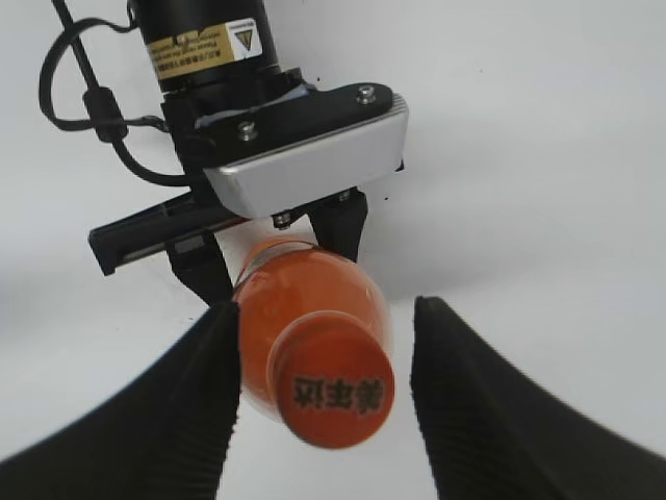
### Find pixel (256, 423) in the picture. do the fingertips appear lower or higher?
higher

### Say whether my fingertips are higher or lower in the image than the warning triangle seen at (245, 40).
lower

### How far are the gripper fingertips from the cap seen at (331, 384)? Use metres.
0.010 metres

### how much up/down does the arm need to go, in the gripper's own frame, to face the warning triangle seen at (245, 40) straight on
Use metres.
up: 0.058 metres

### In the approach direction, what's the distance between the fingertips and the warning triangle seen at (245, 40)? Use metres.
0.129 metres

